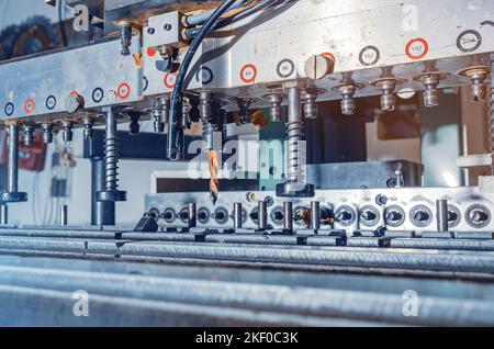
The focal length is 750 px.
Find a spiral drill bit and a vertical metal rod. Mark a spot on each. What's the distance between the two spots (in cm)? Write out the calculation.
Spiral drill bit: pixel (213, 176), depth ~ 62.2 cm
Vertical metal rod: pixel (294, 142), depth ~ 56.2 cm
Gap in the image plane ~ 6.9 cm
Depth gap = 62.2 - 56.2 = 6.0 cm
Distance = sqrt(gap in the image plane**2 + depth gap**2) = sqrt(6.9**2 + 6.0**2) = 9.1 cm
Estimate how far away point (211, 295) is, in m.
0.413
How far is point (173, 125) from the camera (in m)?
0.575
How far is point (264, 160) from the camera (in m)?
0.823
